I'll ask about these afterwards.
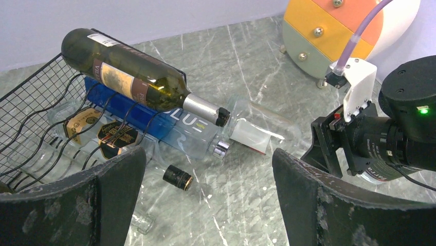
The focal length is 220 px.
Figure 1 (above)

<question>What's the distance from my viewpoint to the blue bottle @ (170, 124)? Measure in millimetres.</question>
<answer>408 millimetres</answer>
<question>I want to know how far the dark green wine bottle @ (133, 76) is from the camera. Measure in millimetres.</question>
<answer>330 millimetres</answer>
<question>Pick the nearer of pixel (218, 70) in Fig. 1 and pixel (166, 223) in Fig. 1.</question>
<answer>Pixel (166, 223) in Fig. 1</answer>
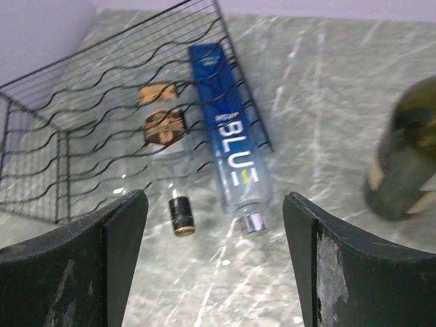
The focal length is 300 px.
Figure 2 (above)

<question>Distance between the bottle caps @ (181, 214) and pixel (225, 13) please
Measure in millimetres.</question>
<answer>438 millimetres</answer>
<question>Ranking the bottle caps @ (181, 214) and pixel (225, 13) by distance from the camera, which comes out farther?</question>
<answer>Pixel (225, 13)</answer>
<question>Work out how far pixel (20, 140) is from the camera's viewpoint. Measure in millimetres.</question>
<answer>631 millimetres</answer>
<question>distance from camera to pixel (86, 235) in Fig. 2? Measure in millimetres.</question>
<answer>90 millimetres</answer>
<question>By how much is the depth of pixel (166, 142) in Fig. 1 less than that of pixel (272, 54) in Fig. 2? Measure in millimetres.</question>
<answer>88 millimetres</answer>
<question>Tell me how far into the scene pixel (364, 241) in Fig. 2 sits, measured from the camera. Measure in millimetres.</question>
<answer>80 millimetres</answer>
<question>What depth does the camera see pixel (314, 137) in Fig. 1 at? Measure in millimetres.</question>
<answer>308 millimetres</answer>
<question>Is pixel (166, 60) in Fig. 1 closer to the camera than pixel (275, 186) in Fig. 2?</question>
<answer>No</answer>
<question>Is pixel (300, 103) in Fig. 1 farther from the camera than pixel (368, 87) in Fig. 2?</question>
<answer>Yes</answer>
